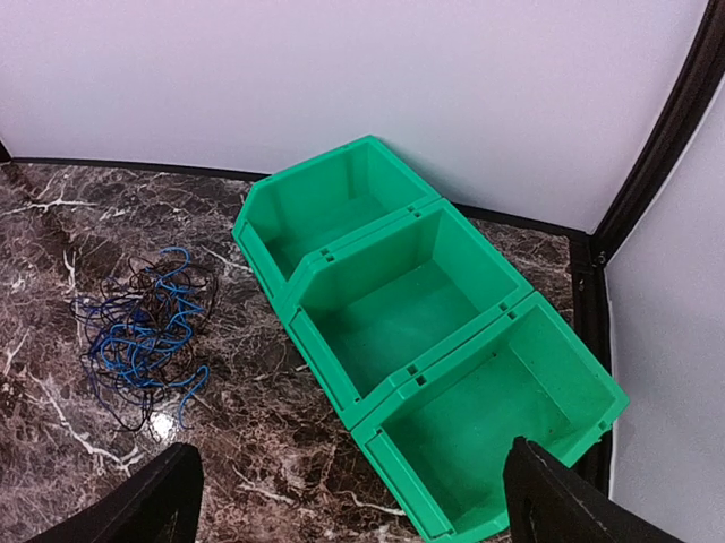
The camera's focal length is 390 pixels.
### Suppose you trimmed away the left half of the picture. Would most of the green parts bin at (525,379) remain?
yes

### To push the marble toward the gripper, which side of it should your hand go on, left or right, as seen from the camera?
left

